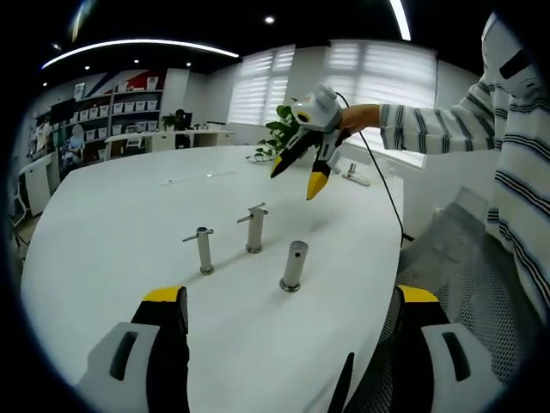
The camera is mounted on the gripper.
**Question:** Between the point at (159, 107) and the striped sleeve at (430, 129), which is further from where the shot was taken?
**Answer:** point at (159, 107)

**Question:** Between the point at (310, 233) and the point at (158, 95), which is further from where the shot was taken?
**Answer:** point at (158, 95)

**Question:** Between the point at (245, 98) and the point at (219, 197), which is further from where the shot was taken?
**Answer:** point at (245, 98)

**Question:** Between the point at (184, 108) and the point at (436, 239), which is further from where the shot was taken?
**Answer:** point at (184, 108)

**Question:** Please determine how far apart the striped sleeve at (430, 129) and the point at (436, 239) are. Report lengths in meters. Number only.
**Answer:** 0.21

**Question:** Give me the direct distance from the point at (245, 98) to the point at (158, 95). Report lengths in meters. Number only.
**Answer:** 2.52

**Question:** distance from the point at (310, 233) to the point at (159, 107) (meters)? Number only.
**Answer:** 5.35

